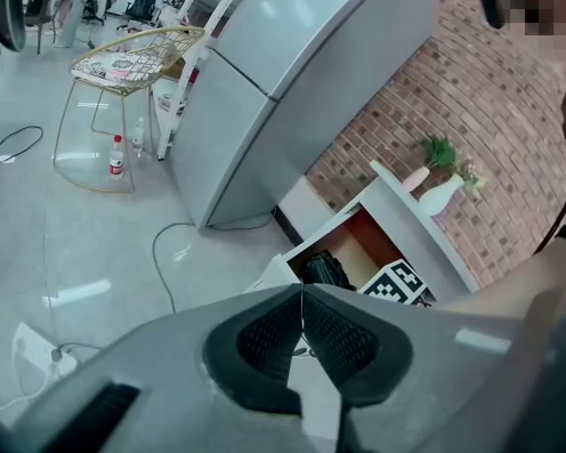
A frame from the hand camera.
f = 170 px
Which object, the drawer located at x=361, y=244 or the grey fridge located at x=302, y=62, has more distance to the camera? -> The more distant is the drawer.
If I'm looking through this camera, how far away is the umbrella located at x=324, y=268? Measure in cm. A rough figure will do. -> Maybe 34 cm.
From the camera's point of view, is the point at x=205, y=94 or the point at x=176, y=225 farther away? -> The point at x=176, y=225 is farther.
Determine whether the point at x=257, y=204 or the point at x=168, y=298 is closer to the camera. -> Should be the point at x=168, y=298.
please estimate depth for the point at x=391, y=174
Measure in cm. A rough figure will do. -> About 74 cm.
